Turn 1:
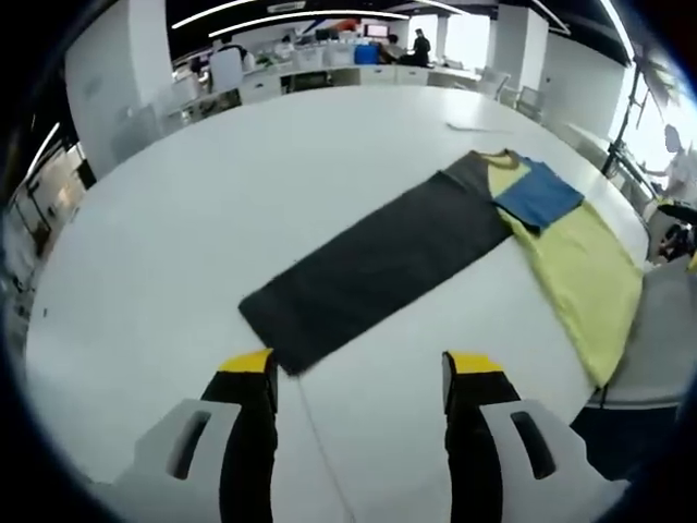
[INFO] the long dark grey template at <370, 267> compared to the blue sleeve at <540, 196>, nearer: the long dark grey template
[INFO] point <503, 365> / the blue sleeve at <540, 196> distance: 327 mm
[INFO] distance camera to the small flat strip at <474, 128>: 507 mm
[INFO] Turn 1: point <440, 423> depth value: 130 mm
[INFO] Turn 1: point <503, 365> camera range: 154 mm
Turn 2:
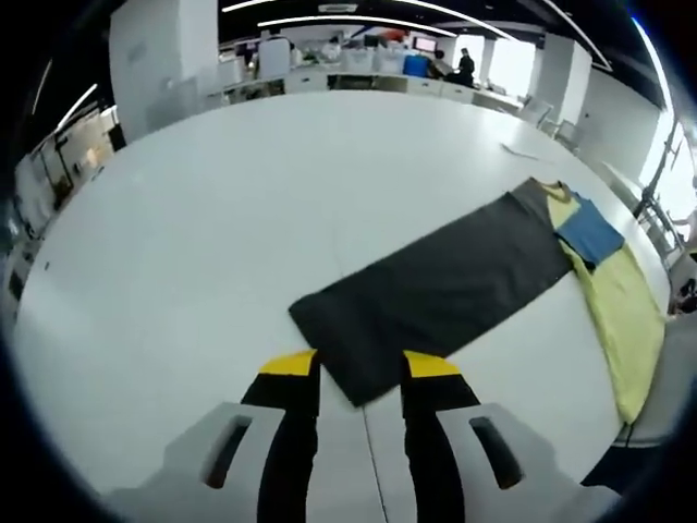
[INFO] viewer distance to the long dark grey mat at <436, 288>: 179 mm
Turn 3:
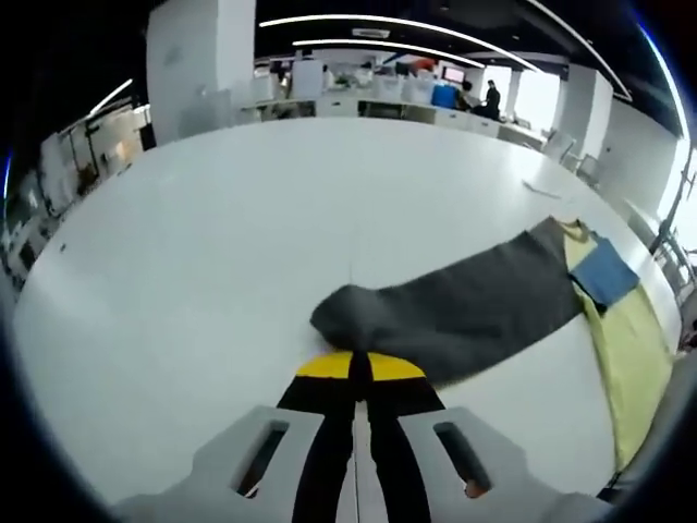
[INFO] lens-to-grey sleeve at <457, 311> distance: 185 mm
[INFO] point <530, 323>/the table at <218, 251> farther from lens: the table at <218, 251>
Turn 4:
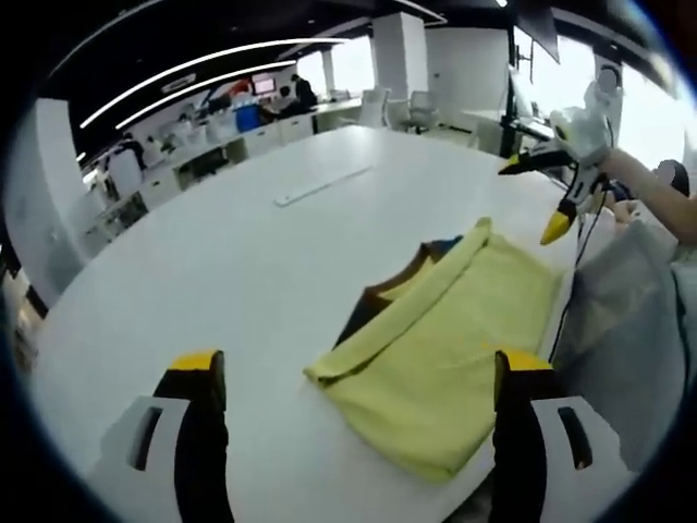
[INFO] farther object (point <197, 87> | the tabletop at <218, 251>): point <197, 87>
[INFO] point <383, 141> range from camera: 865 mm
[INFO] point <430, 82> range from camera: 3809 mm
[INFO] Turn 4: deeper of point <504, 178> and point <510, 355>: point <504, 178>
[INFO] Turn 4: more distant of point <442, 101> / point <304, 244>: point <442, 101>
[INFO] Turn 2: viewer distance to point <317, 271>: 185 mm
